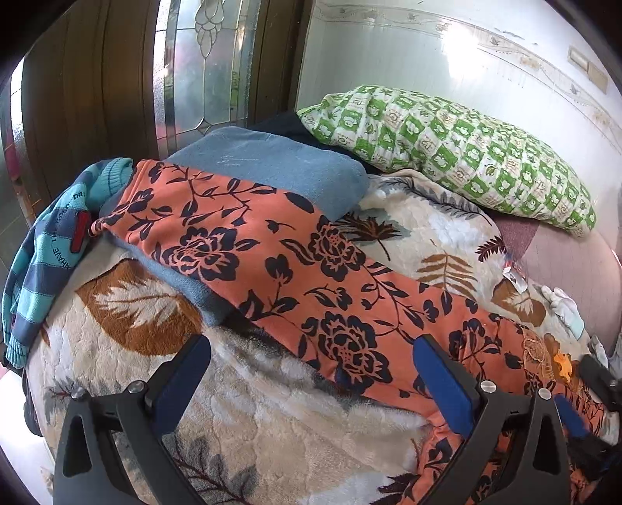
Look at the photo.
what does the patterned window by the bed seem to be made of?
textured, decorative glass
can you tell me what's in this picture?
a bed seen past a gripper's dark jaws, with a beige leaf-print blanket, an orange cloth with black flowers, a green and white pillow and some blue fabric items on it.
What's the 3D distance the spot at x=137, y=291 to the point at x=280, y=167?
21.8 centimeters
How far does the camera sit from the point at x=280, y=167?
28.1 centimeters
From where the camera is, is the green checked pillow at x=459, y=152 the more distant one compared to the spot at x=137, y=291? Answer yes or no.
Yes
Give the depth of the leaf-patterned blanket at x=272, y=427 relative to the camera.
13.4 centimeters
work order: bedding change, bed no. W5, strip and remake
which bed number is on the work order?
the work order is for bed no. W5.
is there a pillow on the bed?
yes, there's a pillow lying toward the back of the bed.
